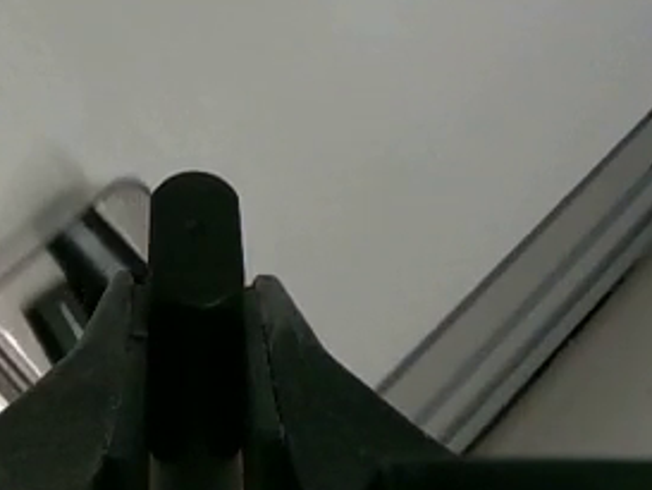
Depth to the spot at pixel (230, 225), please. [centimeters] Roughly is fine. 12 centimeters
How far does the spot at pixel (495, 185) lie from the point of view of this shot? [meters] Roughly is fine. 0.50 meters
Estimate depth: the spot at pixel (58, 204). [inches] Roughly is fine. 15 inches
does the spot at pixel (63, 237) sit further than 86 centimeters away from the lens No
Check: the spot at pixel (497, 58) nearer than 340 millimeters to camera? No
